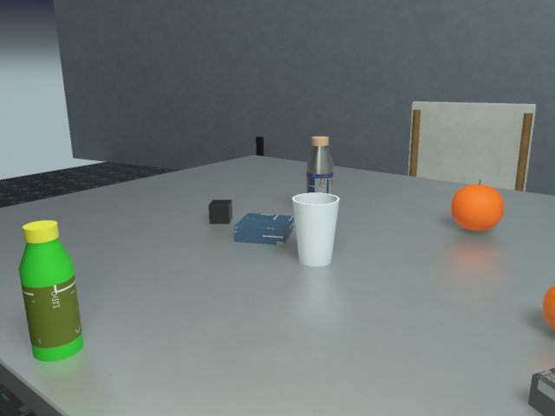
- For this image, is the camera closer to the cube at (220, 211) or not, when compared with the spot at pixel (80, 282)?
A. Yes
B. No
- B
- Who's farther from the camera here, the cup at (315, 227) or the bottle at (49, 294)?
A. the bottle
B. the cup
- B
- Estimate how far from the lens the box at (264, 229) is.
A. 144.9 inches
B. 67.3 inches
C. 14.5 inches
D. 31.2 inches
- D
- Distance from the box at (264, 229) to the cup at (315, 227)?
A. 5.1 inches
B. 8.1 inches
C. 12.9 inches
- A
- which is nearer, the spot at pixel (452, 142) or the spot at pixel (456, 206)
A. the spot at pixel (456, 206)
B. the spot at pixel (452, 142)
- A
